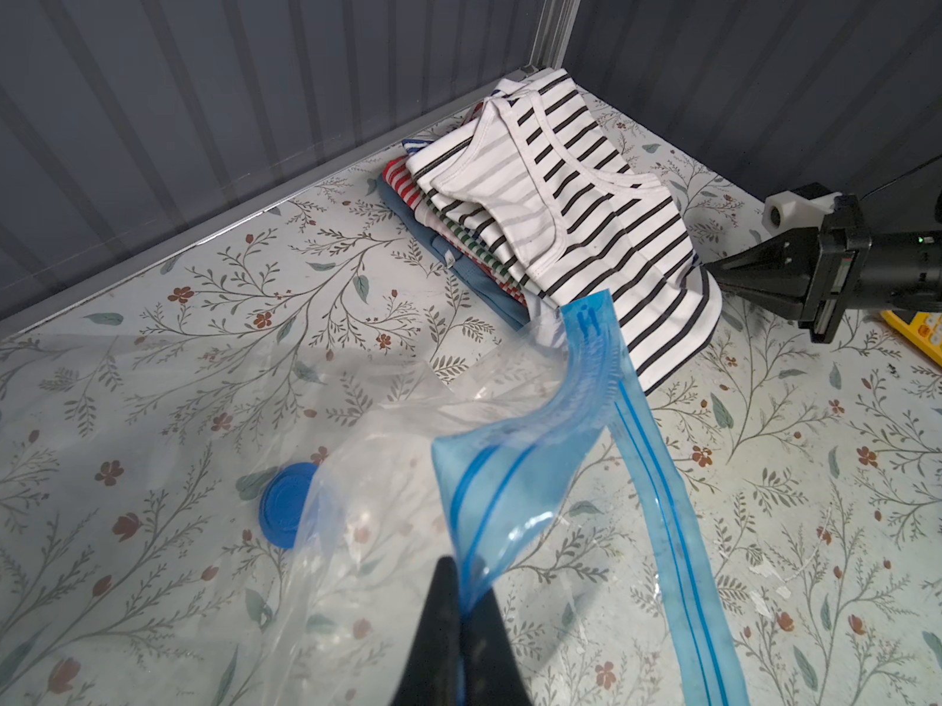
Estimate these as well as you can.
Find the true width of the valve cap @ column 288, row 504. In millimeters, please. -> approx. 31 mm
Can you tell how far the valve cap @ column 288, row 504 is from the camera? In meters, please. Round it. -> approx. 0.26 m
